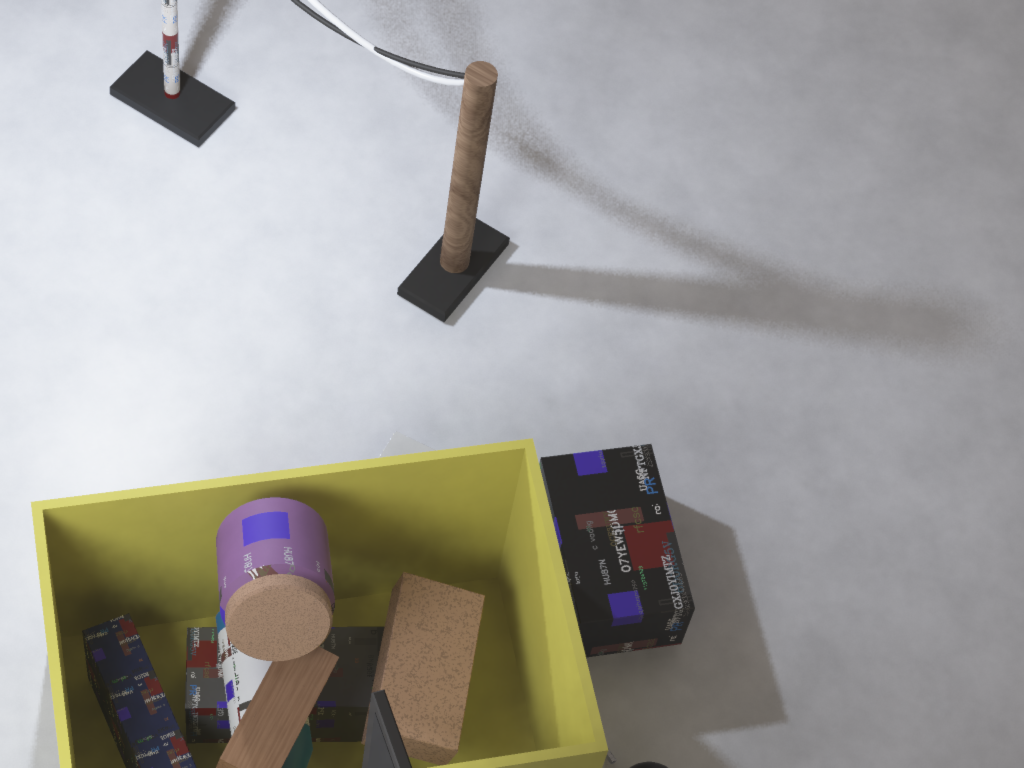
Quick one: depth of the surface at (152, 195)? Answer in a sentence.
It's roughly 2.11 metres from the lens.
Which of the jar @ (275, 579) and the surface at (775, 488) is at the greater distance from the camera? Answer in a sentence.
My answer is the surface at (775, 488).
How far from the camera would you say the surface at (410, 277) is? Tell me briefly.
Approximately 2.07 metres.
